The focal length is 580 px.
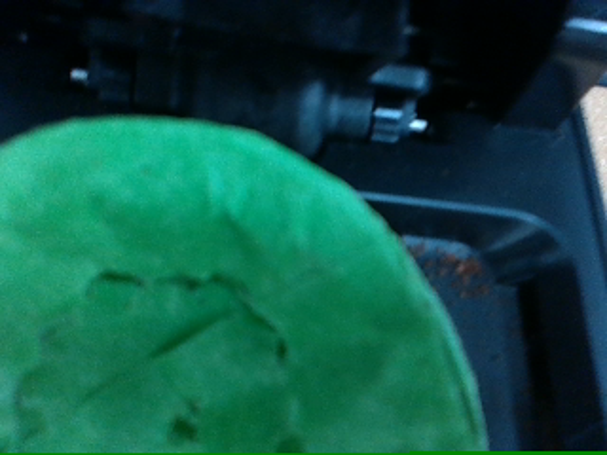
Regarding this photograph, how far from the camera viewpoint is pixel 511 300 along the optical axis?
0.096 metres

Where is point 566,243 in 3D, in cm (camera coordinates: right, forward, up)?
(3.9, 9.1, -0.3)

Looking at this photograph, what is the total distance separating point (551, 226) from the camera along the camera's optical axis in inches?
3.61

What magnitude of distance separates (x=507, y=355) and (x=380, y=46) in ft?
0.177

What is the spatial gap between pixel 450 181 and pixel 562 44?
25 mm

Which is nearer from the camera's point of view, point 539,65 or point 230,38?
point 230,38

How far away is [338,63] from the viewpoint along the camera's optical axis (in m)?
0.076

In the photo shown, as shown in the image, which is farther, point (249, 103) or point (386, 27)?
point (249, 103)

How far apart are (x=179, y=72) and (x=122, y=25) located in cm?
1.0

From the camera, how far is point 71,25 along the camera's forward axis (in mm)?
96

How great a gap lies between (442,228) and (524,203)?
0.013 meters

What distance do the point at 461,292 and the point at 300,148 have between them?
0.035 m

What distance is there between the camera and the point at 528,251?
9.4 centimetres

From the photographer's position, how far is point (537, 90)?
0.093m

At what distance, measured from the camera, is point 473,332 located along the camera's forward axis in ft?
0.305

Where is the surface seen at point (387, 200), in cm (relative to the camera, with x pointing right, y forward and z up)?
(1.2, 9.0, 0.4)

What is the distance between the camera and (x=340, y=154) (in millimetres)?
91

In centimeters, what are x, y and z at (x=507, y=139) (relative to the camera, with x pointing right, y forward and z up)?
(3.3, 9.9, 1.5)

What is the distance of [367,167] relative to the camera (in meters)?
0.091

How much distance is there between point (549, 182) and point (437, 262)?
0.022 m
